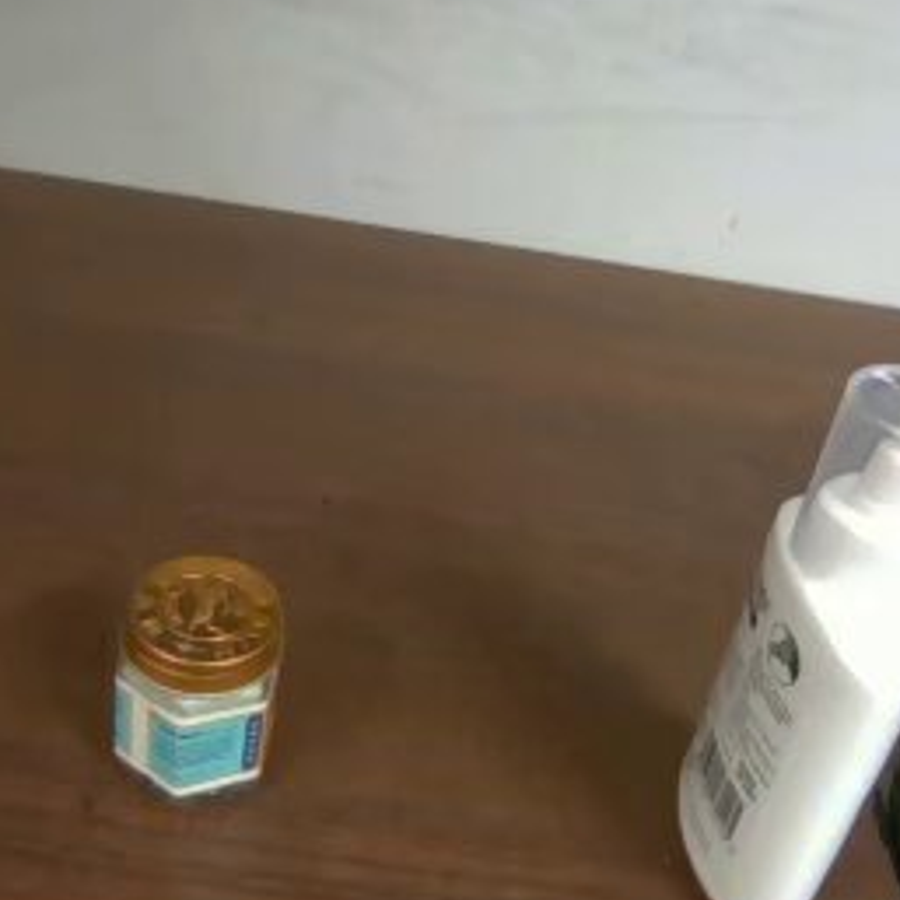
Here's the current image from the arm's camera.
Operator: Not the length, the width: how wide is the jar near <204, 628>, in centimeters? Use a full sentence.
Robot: The real width of the jar near <204, 628> is roughly 3.8 centimeters.
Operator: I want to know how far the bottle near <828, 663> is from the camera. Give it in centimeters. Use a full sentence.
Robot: The range from the camera to the bottle near <828, 663> is 23.1 centimeters.
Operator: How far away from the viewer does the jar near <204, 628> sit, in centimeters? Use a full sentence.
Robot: Along the camera's viewing axis, the jar near <204, 628> is 27.6 centimeters out.
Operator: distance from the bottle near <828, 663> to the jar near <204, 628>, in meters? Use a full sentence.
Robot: The segment joining the bottle near <828, 663> and the jar near <204, 628> has a length of 0.140 meters.
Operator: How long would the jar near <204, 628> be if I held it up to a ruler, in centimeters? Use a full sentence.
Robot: Tip to tip, the jar near <204, 628> measures about 6.0 centimeters.
